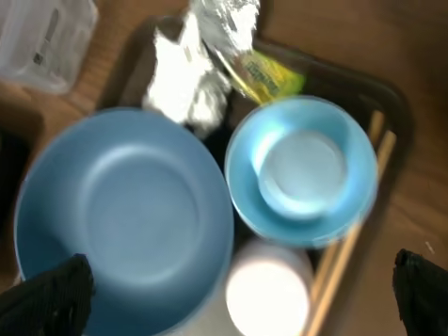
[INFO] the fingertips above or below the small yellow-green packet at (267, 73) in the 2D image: below
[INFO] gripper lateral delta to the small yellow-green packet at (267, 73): 0.029 m to the right
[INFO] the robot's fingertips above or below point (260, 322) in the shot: above
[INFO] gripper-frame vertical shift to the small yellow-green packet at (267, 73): 0.031 m up
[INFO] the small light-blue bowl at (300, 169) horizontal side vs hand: right
